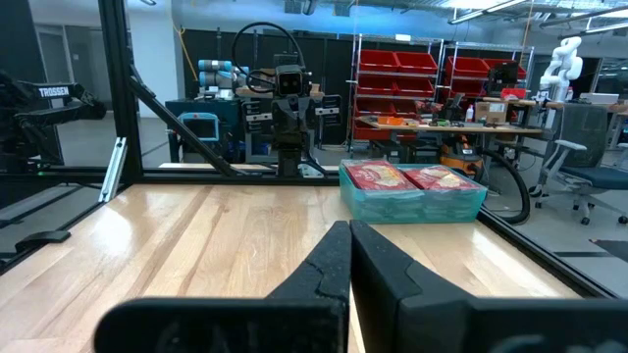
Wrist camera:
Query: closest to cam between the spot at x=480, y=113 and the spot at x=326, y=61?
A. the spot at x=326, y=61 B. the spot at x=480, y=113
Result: B
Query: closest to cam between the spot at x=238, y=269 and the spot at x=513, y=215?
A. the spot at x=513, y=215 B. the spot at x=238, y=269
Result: B
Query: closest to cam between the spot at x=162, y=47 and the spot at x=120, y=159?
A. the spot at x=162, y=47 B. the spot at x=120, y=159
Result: B
